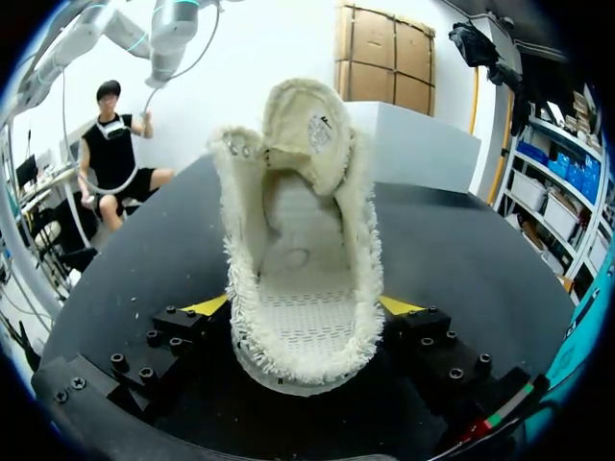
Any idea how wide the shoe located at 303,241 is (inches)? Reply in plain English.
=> Measured across, the shoe located at 303,241 comes to 3.0 inches.
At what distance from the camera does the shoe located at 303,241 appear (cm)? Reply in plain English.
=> The distance from the camera to the shoe located at 303,241 is 13.8 centimeters.
